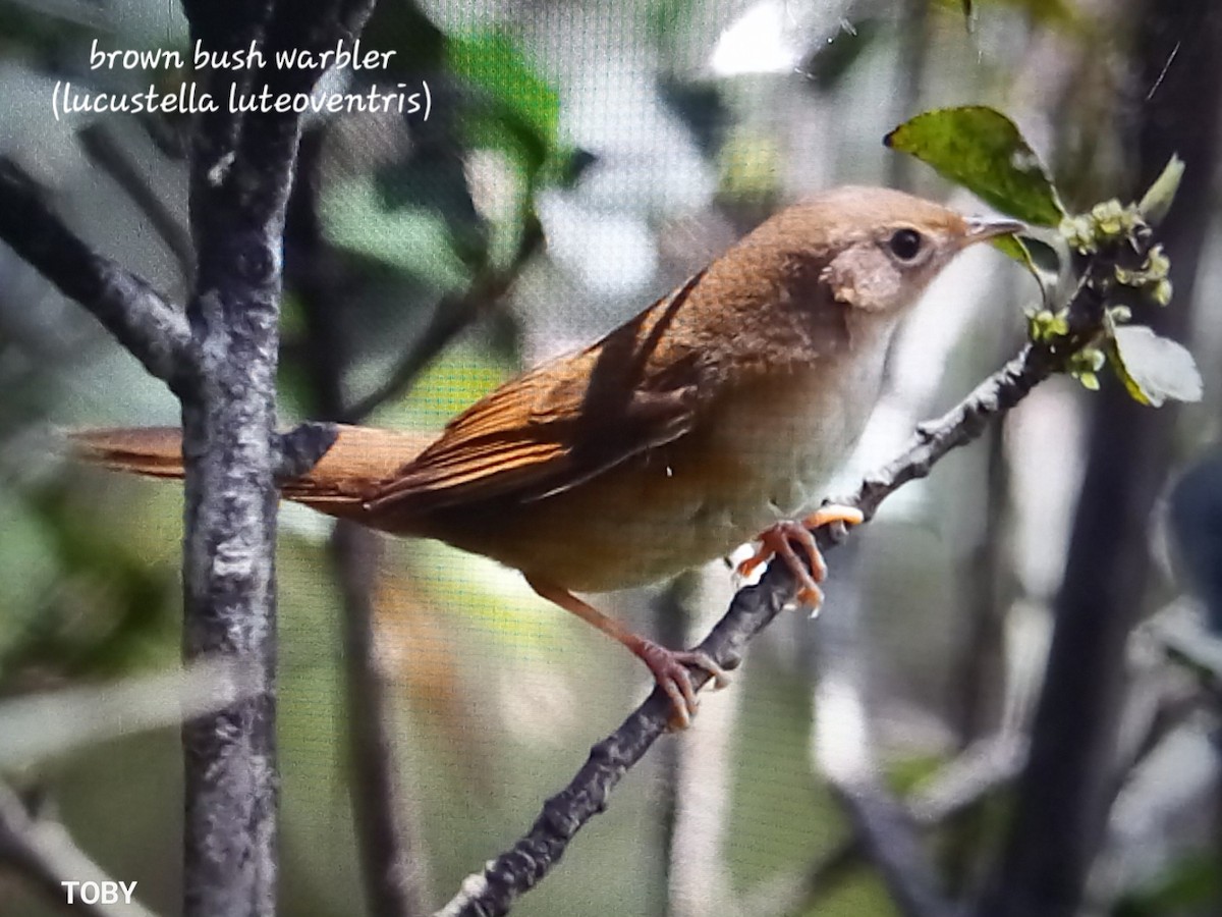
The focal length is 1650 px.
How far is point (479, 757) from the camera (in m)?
0.261
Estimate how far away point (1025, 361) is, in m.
0.225
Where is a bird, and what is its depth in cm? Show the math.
Position in the image: (659, 422)
Edge pixels: (87, 459), (1018, 231)
Apparent span = √((1018 - 87)² + (459 - 231)²) = 959 px
True span ≈ 14.1 cm
Depth = focal length × true span / apparent span = 1650 × 14.1 / 959 = 24.3 cm
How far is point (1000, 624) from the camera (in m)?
0.231
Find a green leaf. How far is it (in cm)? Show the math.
Position in the image: (983, 159)
Edge pixels: (910, 118), (1064, 212)
Apparent span = √((1064 - 910)² + (212 - 118)²) = 180 px
True span ≈ 2.4 cm
Depth = focal length × true span / apparent span = 1650 × 2.4 / 180 = 22.0 cm
